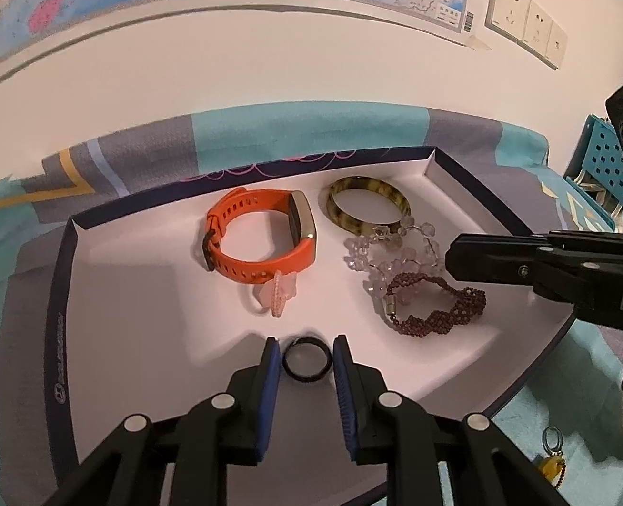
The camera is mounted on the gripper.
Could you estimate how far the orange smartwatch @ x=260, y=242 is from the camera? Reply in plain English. The camera is 17.5 cm from the orange smartwatch @ x=260, y=242.
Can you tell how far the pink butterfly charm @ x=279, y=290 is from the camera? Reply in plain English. It's 14.3 cm away.
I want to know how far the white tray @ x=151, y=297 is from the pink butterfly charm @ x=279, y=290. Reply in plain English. Close to 7.1 cm.
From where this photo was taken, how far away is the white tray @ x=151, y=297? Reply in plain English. Close to 14.0 cm.
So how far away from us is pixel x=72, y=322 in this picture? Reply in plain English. 10.9 cm or so.
